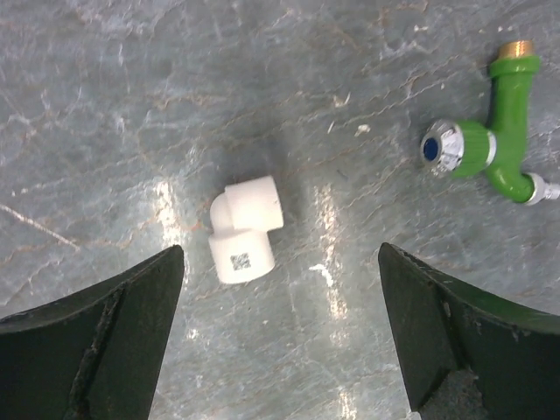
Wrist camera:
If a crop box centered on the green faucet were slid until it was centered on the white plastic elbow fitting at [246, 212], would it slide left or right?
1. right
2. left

2

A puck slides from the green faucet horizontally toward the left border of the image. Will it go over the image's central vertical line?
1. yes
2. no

1

